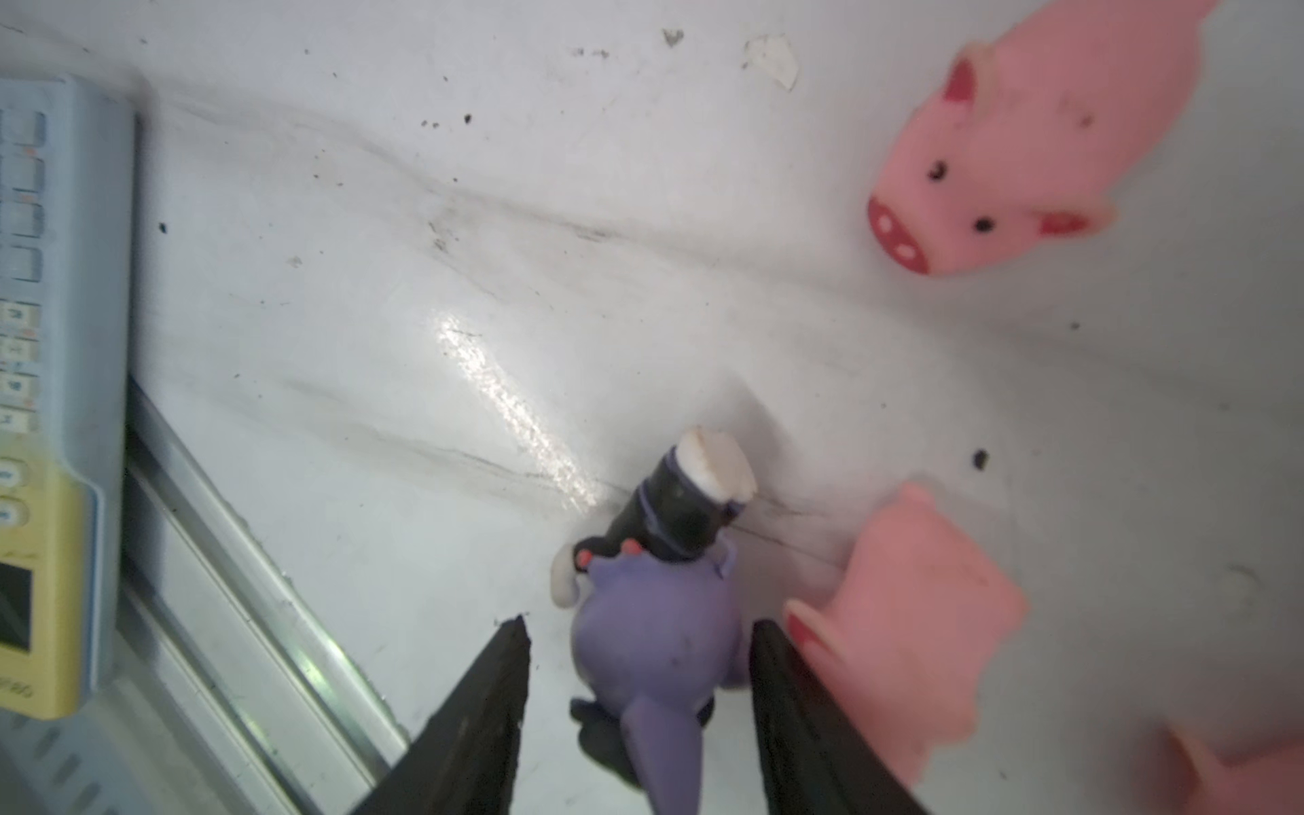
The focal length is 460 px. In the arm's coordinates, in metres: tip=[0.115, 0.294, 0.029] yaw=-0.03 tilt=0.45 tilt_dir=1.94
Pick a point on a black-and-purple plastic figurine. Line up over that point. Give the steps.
Black-and-purple plastic figurine: pixel (659, 643)
Where the gripper would land: (629, 645)
Gap right in the image ≈ 0.008 m
Gap up in the image ≈ 0.009 m
Image right, in the arm's axes = (cos(yaw), sin(yaw)) = (cos(-0.03), sin(-0.03)) = (1.000, -0.030)
Image up, in the arm's axes = (-sin(yaw), cos(yaw)) = (0.030, 1.000)
Move = gap right × image right + gap up × image up = 0.008 × (1.000, -0.030) + 0.009 × (0.030, 1.000) = (0.008, 0.009) m
Goal = tip + move = (0.115, 0.294) + (0.008, 0.009) = (0.123, 0.303) m
Length of the move = √(0.008² + 0.009²) = 0.012 m
Lined up before moving (within 0.02 m)? 0.012 < 0.02, so yes
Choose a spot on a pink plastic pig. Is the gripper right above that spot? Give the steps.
Pink plastic pig: pixel (1053, 109)
Where the gripper would land: (629, 645)
Gap right in the image ≈ 0.069 m
Gap up in the image ≈ 0.092 m
Image right, in the arm's axes = (cos(yaw), sin(yaw)) = (cos(-0.03), sin(-0.03)) = (1.000, -0.030)
Image up, in the arm's axes = (-sin(yaw), cos(yaw)) = (0.030, 1.000)
Move = gap right × image right + gap up × image up = 0.069 × (1.000, -0.030) + 0.092 × (0.030, 1.000) = (0.072, 0.090) m
Goal = tip + move = (0.115, 0.294) + (0.072, 0.090) = (0.187, 0.384) m
Length of the move = √(0.072² + 0.090²) = 0.115 m
Lined up (within 0.02 m)? 0.115 ≥ 0.02, so no
